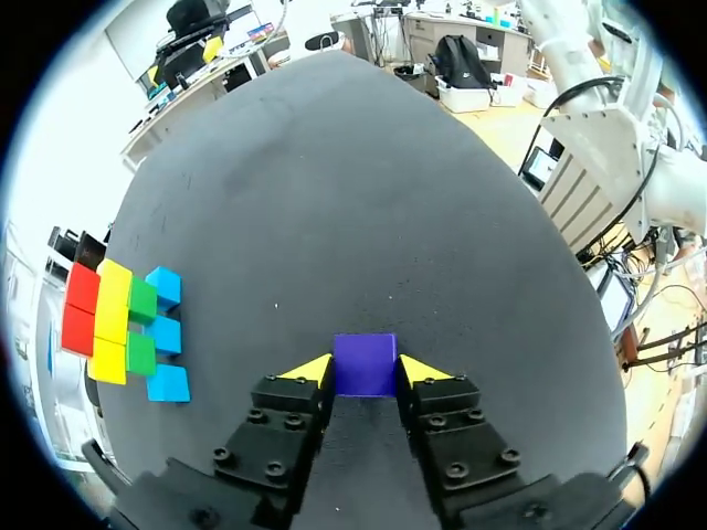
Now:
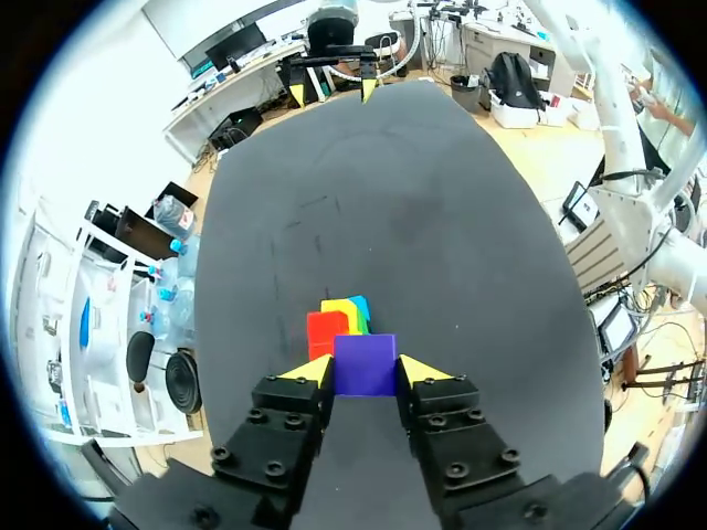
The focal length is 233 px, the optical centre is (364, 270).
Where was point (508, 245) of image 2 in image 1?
[387, 164]
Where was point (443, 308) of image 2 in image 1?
[258, 277]
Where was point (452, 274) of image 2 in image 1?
[280, 221]
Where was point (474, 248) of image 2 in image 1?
[323, 179]
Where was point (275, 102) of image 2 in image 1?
hidden
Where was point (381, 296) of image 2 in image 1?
[193, 270]
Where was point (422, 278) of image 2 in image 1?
[239, 236]
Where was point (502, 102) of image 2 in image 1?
[448, 85]
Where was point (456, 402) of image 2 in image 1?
on the gripper
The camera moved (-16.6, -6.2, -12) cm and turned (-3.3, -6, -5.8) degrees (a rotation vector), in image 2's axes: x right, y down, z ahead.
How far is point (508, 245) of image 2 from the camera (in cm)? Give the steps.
Match in image 1: (387, 164)
Lens distortion: too large to triangulate
Depth ≈ 29.7 cm
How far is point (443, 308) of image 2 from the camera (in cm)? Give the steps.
Match in image 1: (258, 277)
Lens distortion: too large to triangulate
Depth ≈ 29.1 cm
